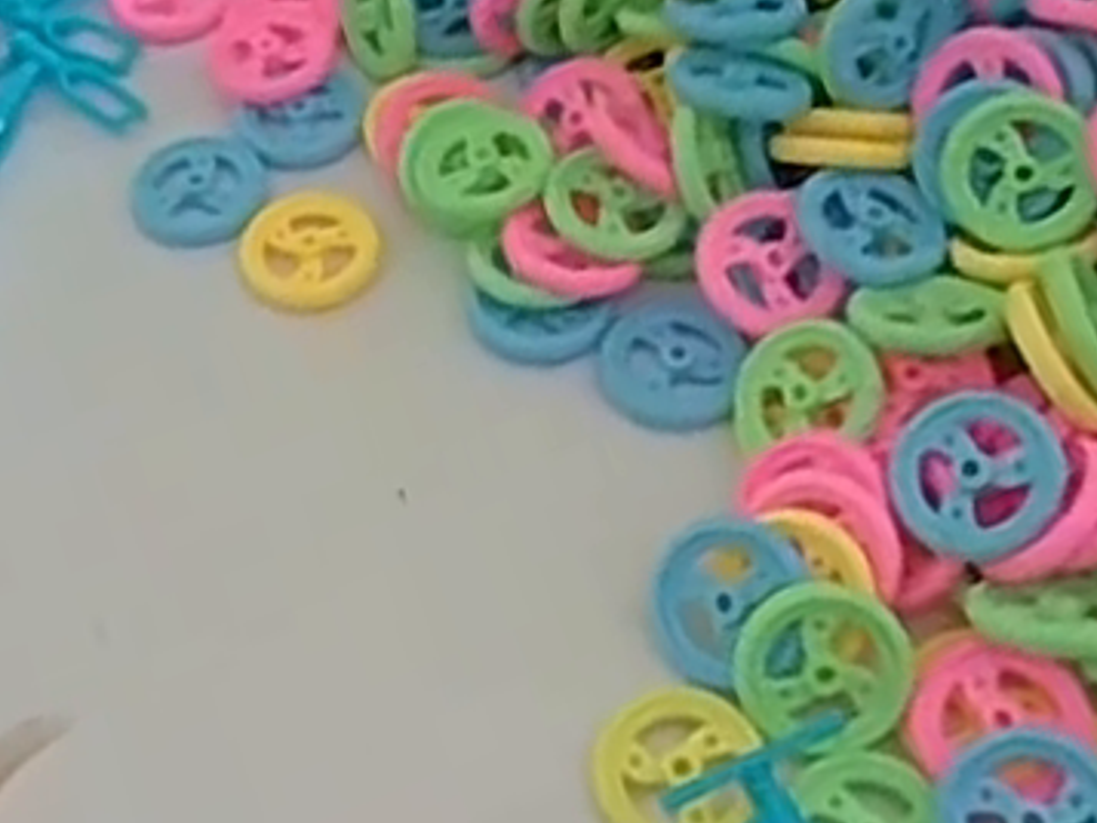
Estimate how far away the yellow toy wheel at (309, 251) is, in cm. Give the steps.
Edges: (235, 253), (383, 253)
True size ~ 3.2 cm
Apparent size = 383 - 235 = 148 px
Focal length ~ 1880 px
Depth = focal length * true size / apparent size = 1880 * 3.2 / 148 = 40.6 cm
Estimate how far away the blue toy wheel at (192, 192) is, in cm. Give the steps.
Edges: (129, 192), (270, 192)
True size ~ 3.1 cm
Apparent size = 270 - 129 = 141 px
Depth = focal length * true size / apparent size = 1880 * 3.1 / 141 = 41.3 cm
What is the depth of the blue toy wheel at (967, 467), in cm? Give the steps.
Edges: (887, 477), (1070, 477)
True size ~ 3.2 cm
Apparent size = 1070 - 887 = 183 px
Depth = focal length * true size / apparent size = 1880 * 3.2 / 183 = 32.9 cm
